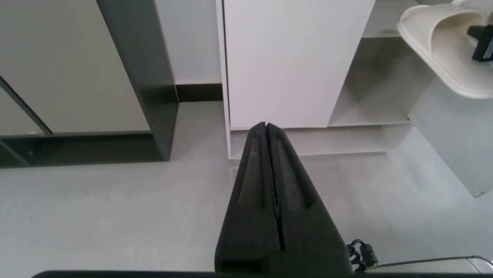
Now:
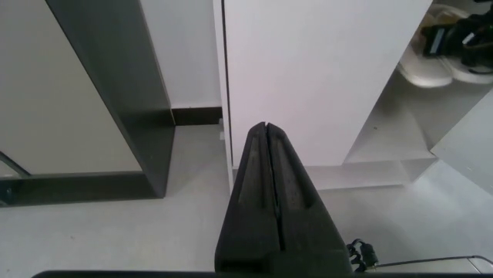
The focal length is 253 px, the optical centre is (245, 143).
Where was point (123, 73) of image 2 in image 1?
[137, 41]
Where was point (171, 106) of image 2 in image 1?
[175, 82]
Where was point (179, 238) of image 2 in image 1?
[183, 195]
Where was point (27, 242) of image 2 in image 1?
[48, 196]
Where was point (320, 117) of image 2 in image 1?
[306, 79]
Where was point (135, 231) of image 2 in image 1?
[143, 189]
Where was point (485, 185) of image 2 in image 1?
[448, 140]
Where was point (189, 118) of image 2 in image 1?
[192, 95]
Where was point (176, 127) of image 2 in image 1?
[179, 104]
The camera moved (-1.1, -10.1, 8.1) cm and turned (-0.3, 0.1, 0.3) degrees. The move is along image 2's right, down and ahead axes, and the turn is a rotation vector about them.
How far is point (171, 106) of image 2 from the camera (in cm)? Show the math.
In image 1: (175, 82)
Lens distortion: small
Without the rotation = (175, 82) rotated by (0.3, -0.1, -0.3) degrees = (174, 81)
Shift in y = 81 - 106 = -25 px
Pixels from centre = 81 - 143 = -62 px
Depth = (focal length * move down - pixels from centre * move ahead) / shift = (253 * (-10.1) - (-62) * 8.1) / (-25) = (-2555.3 - (-502.2)) / (-25) = -2053.1 / (-25) = 82.1 cm
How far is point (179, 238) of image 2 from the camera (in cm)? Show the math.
In image 1: (183, 195)
Lens distortion: small
Without the rotation = (183, 195) rotated by (0.3, -0.1, -0.3) degrees = (183, 194)
Shift in y = 194 - 238 = -44 px
Pixels from centre = 194 - 143 = 51 px
Depth = (focal length * move down - pixels from centre * move ahead) / shift = (253 * (-10.1) - 51 * 8.1) / (-44) = (-2555.3 - 413.1) / (-44) = -2968.4 / (-44) = 67.5 cm
